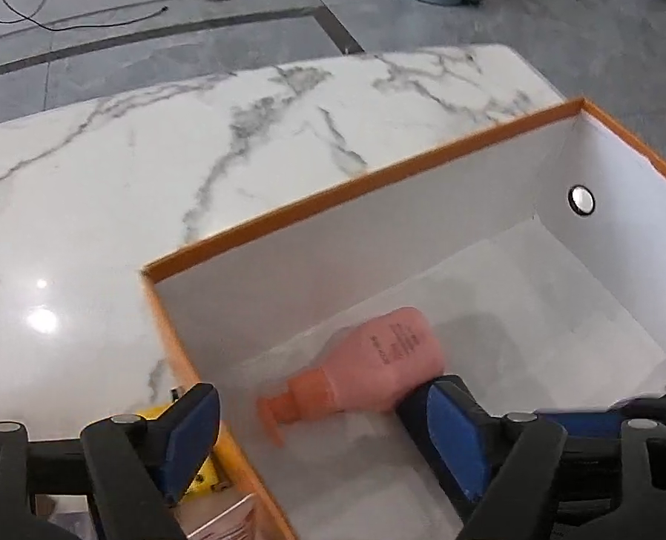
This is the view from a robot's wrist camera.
<question>Point x=118, y=244 is it farther from camera than point x=123, y=507?
A: No B: Yes</question>
<answer>B</answer>
<question>Assess if point x=169, y=61 is at a larger distance from the camera than point x=575, y=368.
A: No B: Yes</question>
<answer>B</answer>
<question>What is the depth value of point x=216, y=117?
A: 30.5 centimeters B: 46.3 centimeters</question>
<answer>B</answer>
<question>What depth would a depth sensor at the camera report for point x=608, y=53?
A: 149.8 centimeters B: 88.1 centimeters</question>
<answer>A</answer>
<question>Please tell me the depth of point x=253, y=359 as seen from the camera.
A: 22.4 centimeters B: 31.8 centimeters</question>
<answer>B</answer>
